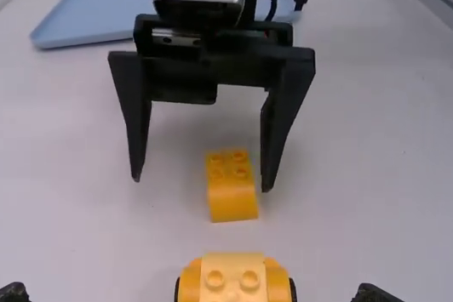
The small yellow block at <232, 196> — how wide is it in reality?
3.1 centimetres
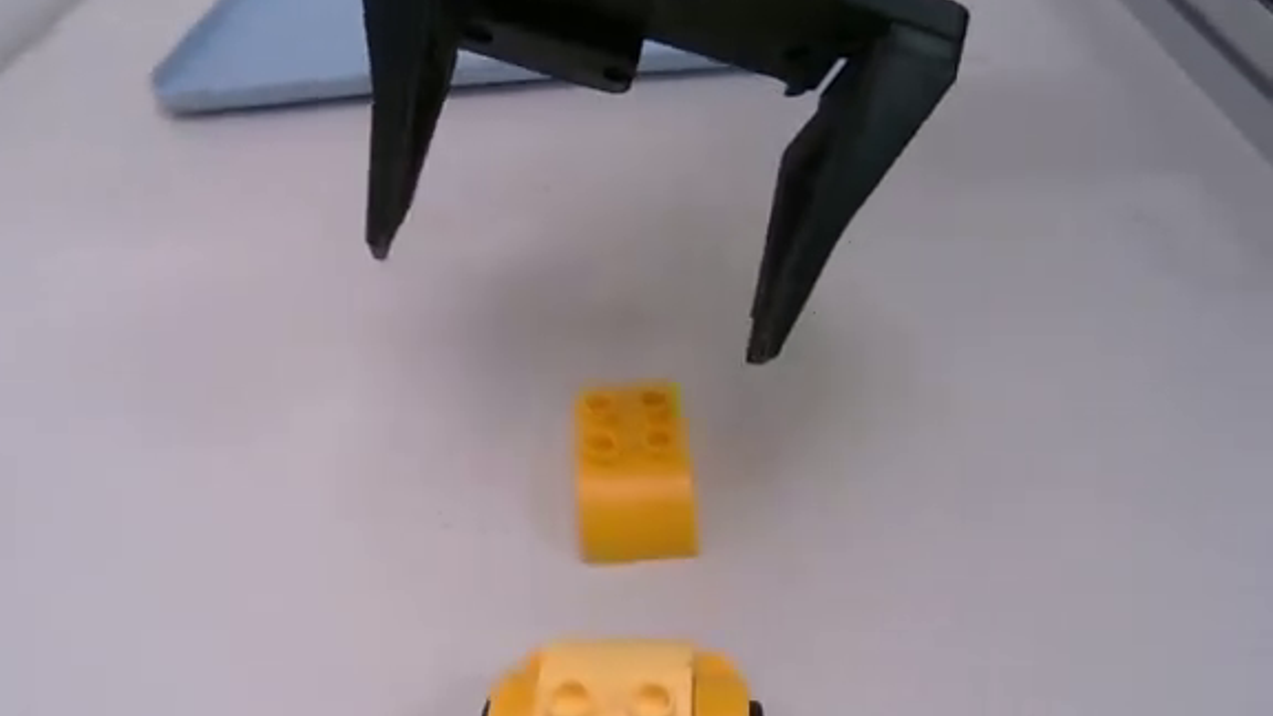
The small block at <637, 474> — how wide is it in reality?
3.1 centimetres
